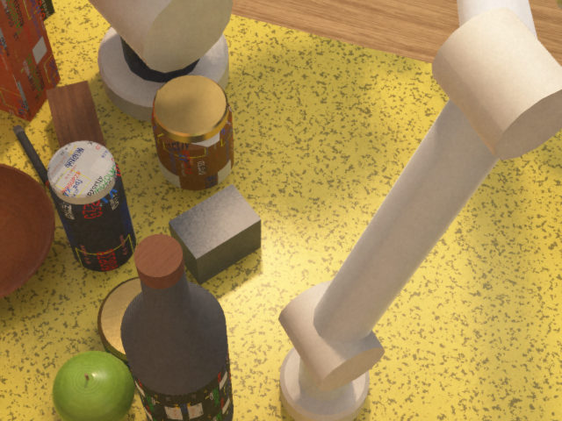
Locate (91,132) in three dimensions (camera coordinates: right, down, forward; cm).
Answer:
(-18.5, -7.7, 95.8)

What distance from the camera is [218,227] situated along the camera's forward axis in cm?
89.5

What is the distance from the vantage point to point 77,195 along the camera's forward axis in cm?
81.0

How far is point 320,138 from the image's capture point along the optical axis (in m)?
1.012

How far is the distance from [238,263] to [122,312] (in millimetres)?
126

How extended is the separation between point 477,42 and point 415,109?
48.6cm

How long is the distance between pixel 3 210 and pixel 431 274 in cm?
42.0

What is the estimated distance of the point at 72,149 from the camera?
83.2 cm

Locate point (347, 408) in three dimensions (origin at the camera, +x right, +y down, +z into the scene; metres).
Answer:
(0.056, 0.168, 0.834)

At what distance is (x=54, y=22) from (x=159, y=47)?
226 millimetres

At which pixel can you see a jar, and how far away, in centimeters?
(193,132), 89.4 centimeters

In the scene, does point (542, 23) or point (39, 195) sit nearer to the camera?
point (39, 195)

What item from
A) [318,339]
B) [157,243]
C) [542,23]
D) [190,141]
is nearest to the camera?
[157,243]

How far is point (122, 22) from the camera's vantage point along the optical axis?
2.979 feet

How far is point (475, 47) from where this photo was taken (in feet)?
1.793

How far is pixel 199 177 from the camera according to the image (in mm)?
951

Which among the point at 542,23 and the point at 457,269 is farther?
the point at 542,23

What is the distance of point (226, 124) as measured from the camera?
0.919m
